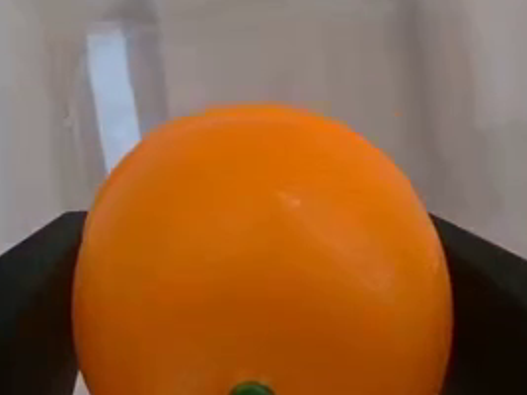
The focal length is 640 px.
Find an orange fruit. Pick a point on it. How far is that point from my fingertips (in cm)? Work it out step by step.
Where the fingertips would meet: at (265, 239), depth ≈ 10.9 cm
Orange fruit: at (265, 285), depth ≈ 7.3 cm
Ahead = object depth - fingertip depth = 7.3 - 10.9 = -3.6 cm
Right of the fingertips ≈ -0.3 cm
Down from the fingertips ≈ -0.1 cm
Distance = √(ahead² + right² + down²) = √((-3.6)² + (-0.3)² + (-0.1)²) = 3.6 cm
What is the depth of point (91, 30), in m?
0.20
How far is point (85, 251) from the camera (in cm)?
8.3
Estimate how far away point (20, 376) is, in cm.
6.7
